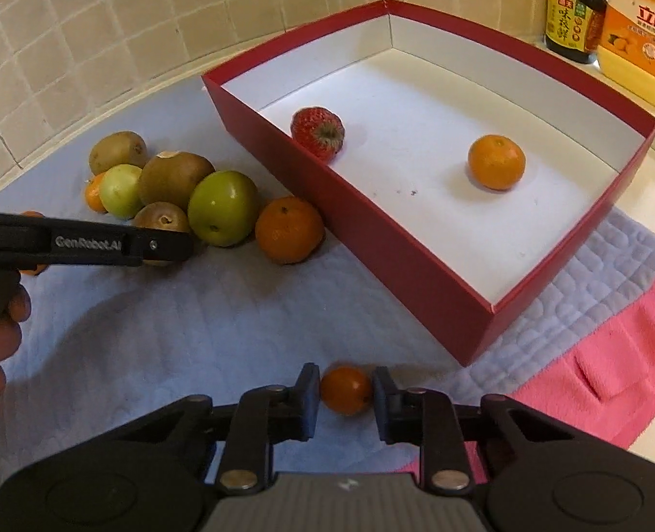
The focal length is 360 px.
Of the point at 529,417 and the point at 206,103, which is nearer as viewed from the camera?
the point at 529,417

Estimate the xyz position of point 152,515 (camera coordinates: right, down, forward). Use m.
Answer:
(-0.028, 0.038, 0.042)

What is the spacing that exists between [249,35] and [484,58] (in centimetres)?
34.6

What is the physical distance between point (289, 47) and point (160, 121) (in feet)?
0.601

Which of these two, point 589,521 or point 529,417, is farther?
point 529,417

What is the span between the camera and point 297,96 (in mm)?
345

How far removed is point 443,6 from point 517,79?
168 millimetres

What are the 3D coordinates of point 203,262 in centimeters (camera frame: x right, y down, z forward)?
(-8.6, -0.3, 24.2)

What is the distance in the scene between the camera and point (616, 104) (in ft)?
0.589

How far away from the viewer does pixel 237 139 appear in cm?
31.3

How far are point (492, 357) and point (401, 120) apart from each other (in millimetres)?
211

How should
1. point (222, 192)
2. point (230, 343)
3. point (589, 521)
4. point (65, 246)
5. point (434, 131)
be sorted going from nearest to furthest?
point (589, 521) < point (65, 246) < point (230, 343) < point (222, 192) < point (434, 131)

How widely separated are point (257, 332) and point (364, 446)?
0.088 metres

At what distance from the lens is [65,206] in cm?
32.9

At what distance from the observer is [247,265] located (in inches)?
9.21

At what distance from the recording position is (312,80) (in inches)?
13.99

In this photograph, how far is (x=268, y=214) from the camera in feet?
0.719

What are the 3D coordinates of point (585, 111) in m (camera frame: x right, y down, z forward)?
(0.197, -0.124, 0.210)

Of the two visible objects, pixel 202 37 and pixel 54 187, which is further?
pixel 202 37

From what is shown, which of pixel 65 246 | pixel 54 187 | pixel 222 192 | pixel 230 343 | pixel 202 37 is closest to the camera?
pixel 65 246

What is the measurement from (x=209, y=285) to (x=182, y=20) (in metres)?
0.407

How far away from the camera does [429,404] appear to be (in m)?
0.085

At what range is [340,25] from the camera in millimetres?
323
